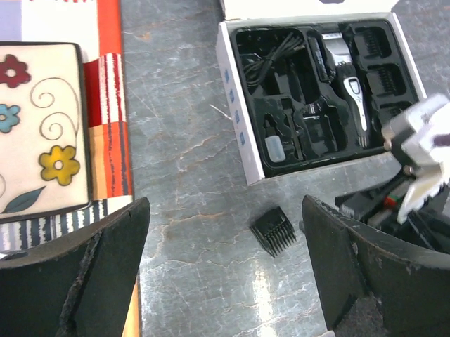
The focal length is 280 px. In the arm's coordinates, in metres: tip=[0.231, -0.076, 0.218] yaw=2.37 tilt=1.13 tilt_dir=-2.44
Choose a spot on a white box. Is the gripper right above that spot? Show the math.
White box: pixel (242, 13)
Going straight down, the gripper lands at: (195, 222)
Gap right in the image ~ 0.050 m
Gap up in the image ~ 0.260 m
Image right, in the arm's axes = (cos(yaw), sin(yaw)) = (cos(2.37), sin(2.37)) = (-0.717, 0.697)
Image up, in the arm's axes = (-sin(yaw), cos(yaw)) = (-0.697, -0.717)
Move = gap right * image right + gap up * image up = 0.050 * (-0.717, 0.697) + 0.260 * (-0.697, -0.717) = (-0.217, -0.152) m
Target = tip + move = (0.231, -0.076) + (-0.217, -0.152) = (0.014, -0.228) m
Distance to move = sqrt((-0.217)**2 + (-0.152)**2) = 0.265 m
Lined up (within 0.02 m)? 0.265 >= 0.02, so no
